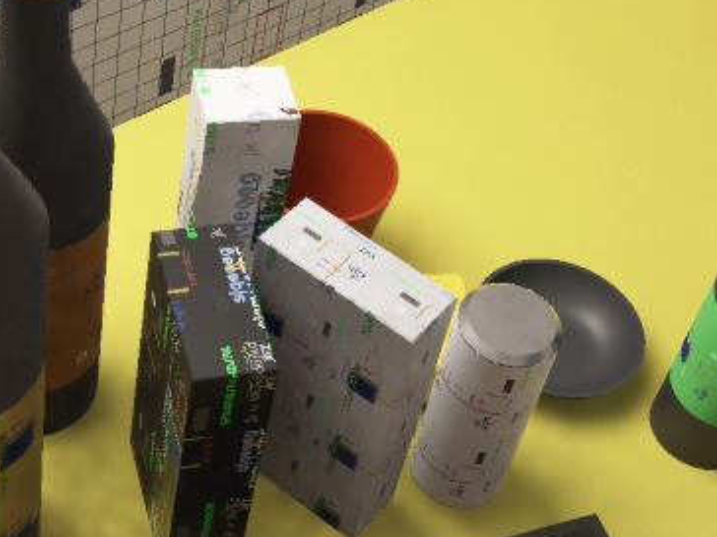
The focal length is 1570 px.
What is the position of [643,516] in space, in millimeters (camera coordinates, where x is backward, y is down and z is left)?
(-874, 137, -157)

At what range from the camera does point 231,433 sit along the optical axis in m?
0.712

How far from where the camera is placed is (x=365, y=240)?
741 mm

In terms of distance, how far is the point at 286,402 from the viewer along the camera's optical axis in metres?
0.795

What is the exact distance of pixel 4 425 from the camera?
672 millimetres

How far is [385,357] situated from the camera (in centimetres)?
72.4

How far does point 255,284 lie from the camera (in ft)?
2.476

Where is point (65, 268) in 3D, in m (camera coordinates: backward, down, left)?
(-0.747, 0.000, 0.139)

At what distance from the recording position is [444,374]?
0.797m

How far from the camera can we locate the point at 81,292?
77.0cm

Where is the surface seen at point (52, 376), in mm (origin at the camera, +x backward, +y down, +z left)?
(-806, 56, 157)

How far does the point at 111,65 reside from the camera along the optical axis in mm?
1154
